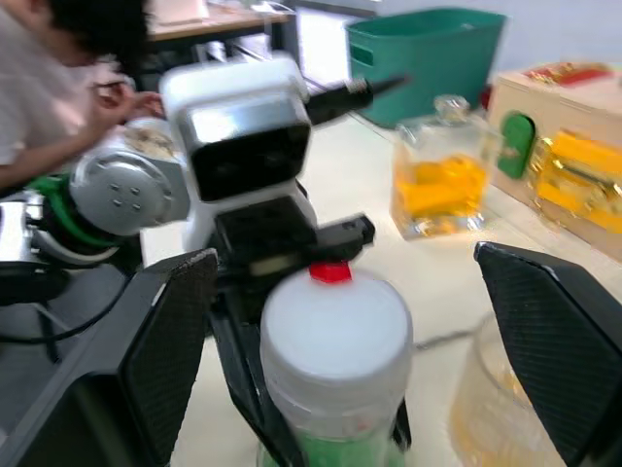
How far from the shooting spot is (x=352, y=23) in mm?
663

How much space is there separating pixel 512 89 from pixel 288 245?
0.410 m

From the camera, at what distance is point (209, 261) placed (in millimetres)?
96

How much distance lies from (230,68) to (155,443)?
10.6 centimetres

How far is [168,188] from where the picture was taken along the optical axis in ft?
0.754

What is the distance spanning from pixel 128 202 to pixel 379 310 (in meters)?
0.184

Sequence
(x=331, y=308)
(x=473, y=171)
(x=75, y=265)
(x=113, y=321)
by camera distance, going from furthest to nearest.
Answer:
(x=473, y=171) → (x=75, y=265) → (x=331, y=308) → (x=113, y=321)

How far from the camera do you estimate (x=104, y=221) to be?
243 mm

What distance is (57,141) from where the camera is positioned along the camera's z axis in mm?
873

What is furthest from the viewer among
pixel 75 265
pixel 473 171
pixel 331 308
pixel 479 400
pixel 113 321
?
pixel 473 171

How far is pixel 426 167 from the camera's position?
1.255 ft

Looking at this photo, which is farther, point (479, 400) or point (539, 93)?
point (539, 93)

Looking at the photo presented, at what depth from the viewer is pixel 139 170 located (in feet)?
0.724

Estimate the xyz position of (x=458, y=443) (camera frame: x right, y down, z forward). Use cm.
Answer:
(9.4, 13.3, 23.8)

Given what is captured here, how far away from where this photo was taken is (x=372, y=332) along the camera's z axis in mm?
102

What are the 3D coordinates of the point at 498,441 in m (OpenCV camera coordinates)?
(0.101, 0.113, 0.203)

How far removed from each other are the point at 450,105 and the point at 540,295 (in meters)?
0.340

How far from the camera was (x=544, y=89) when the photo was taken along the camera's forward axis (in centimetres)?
40.1

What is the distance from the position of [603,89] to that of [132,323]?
490 mm

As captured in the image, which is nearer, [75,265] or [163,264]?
[163,264]

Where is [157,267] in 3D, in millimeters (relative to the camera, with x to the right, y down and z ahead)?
(-32, 8, 81)

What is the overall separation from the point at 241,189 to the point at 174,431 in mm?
90

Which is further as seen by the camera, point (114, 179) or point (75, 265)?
point (75, 265)
